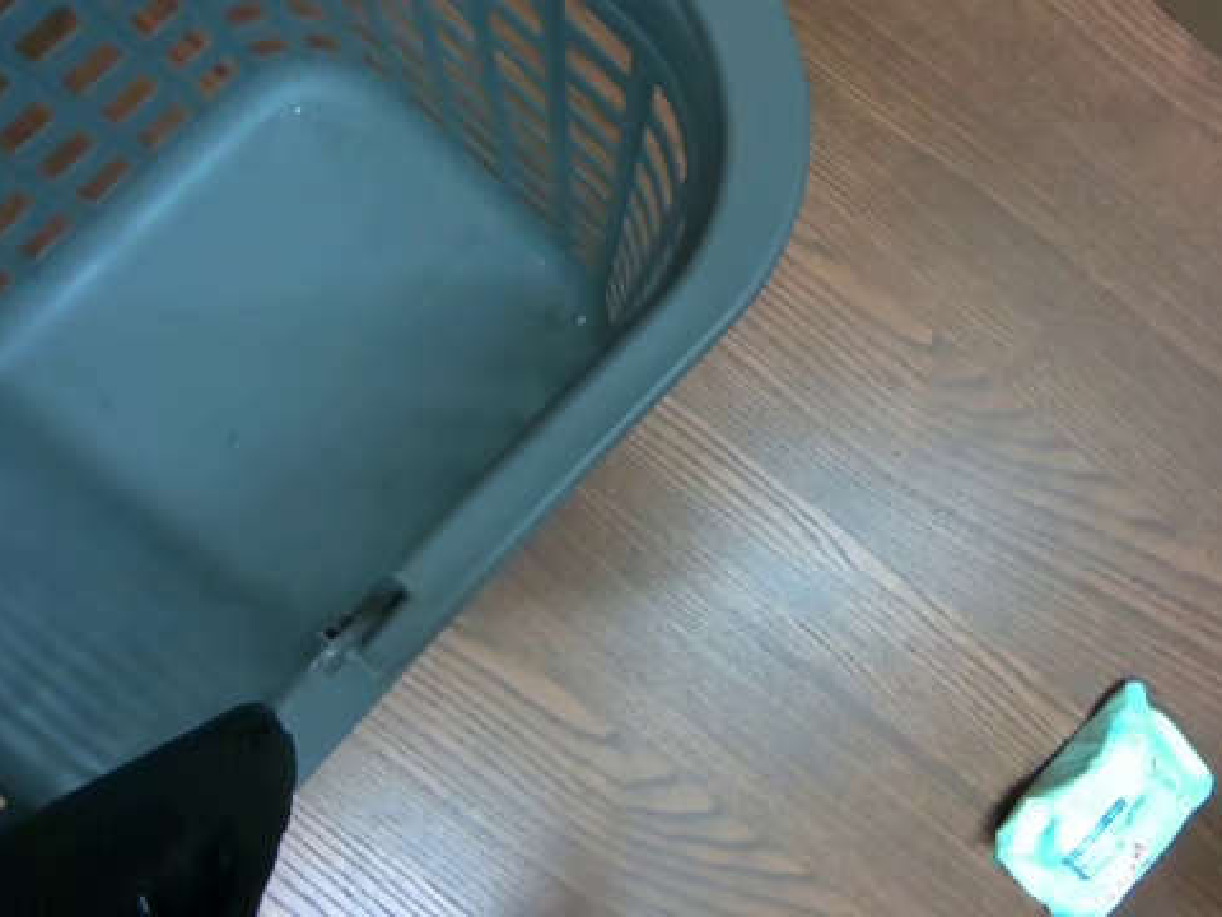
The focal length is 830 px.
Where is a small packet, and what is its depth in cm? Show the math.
Pixel: (1098, 816)
Endpoints: (1053, 759), (1159, 854)
Size in the image = sqrt((1159 - 1053)**2 + (854 - 759)**2) = 142 px
Physical size ~ 7.4 cm
Distance = focal length * physical size / size in the image = 830 * 7.4 / 142 = 43.3 cm
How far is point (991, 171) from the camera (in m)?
0.488
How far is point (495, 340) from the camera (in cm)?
44.6
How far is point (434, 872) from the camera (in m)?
0.434
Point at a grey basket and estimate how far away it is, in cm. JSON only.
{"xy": [347, 240], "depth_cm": 43.9}
